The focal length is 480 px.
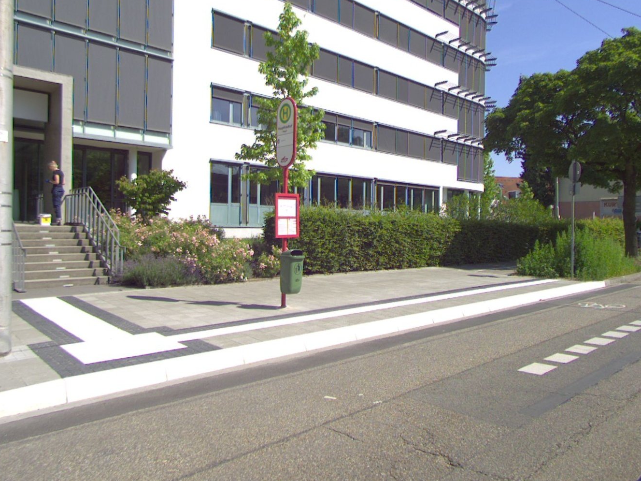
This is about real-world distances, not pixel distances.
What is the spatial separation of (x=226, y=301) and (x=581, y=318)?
621 cm

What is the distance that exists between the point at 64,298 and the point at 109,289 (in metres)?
1.20

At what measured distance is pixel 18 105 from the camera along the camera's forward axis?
13.6 metres

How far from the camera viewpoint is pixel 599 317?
29.1 ft

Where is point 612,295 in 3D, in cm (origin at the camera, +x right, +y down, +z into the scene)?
(666, 121, 1165)

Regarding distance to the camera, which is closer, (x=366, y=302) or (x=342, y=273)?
(x=366, y=302)

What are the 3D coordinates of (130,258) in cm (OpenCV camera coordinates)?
(-423, 38, 1041)

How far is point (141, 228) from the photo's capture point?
38.6 feet

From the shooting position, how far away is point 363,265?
1490 cm

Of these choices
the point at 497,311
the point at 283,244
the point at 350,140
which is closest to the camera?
the point at 497,311

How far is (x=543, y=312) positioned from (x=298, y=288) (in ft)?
15.8

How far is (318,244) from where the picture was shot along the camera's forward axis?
1347 centimetres

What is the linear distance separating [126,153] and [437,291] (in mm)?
14780

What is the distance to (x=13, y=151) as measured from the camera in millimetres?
16913

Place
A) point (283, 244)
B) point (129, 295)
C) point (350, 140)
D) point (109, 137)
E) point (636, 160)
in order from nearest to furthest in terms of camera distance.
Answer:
point (129, 295), point (283, 244), point (109, 137), point (636, 160), point (350, 140)

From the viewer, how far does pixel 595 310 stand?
9.44 m

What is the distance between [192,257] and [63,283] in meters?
2.78

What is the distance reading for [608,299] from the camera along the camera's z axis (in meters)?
10.9

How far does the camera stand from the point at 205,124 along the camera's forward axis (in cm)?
1967

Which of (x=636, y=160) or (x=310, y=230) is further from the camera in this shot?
(x=636, y=160)

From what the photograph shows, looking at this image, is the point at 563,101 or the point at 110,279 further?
the point at 563,101

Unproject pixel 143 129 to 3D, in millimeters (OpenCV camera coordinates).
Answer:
(-6624, -4004, 17348)

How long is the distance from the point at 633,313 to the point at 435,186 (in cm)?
2297
